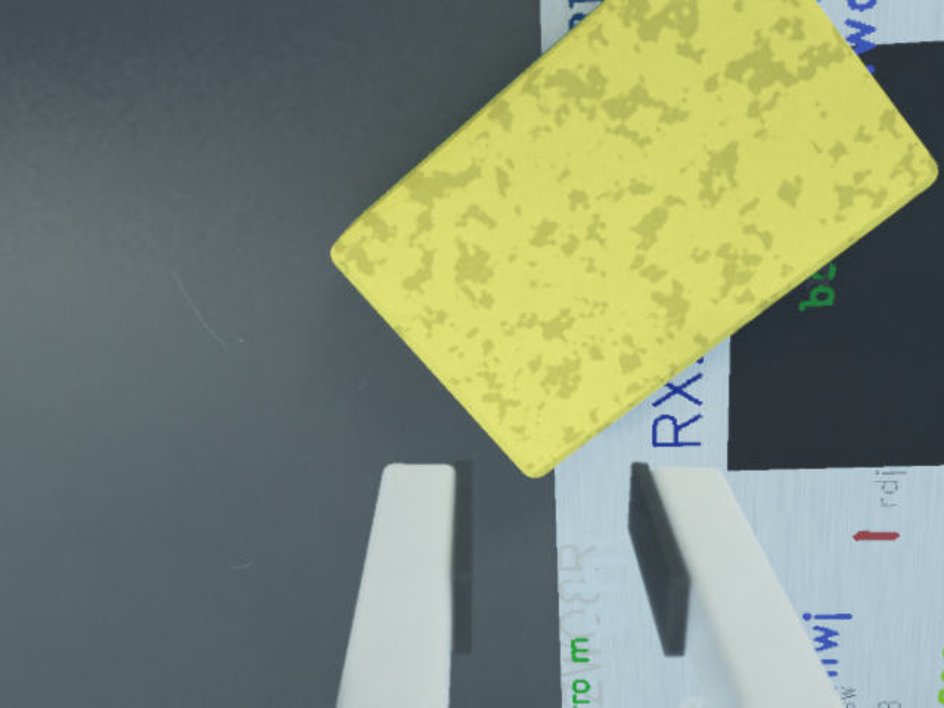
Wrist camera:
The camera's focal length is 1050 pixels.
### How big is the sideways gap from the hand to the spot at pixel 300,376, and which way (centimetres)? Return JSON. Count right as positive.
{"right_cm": -4.7}

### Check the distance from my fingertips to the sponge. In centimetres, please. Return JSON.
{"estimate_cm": 6.5}

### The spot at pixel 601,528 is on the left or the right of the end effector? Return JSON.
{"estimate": "right"}

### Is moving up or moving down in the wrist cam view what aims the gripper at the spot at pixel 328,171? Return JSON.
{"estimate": "up"}

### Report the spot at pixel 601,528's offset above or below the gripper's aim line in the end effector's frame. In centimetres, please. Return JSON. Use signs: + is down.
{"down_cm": 5.0}

